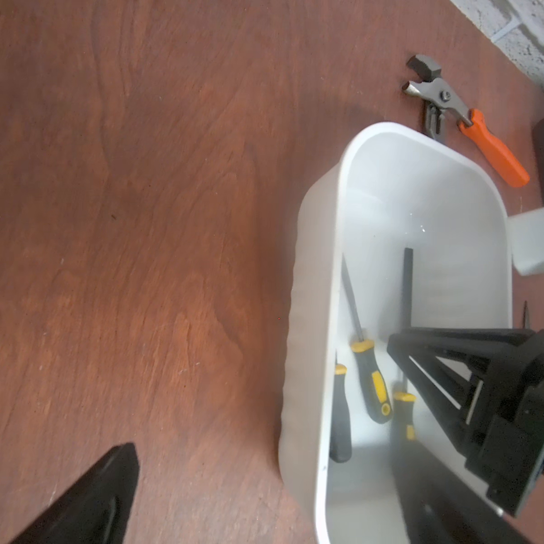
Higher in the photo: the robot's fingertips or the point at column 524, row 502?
the robot's fingertips
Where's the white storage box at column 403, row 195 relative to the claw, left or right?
right
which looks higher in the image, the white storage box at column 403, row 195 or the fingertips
the white storage box at column 403, row 195
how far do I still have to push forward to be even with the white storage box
7.7 inches
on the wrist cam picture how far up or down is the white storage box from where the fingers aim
1.1 inches up
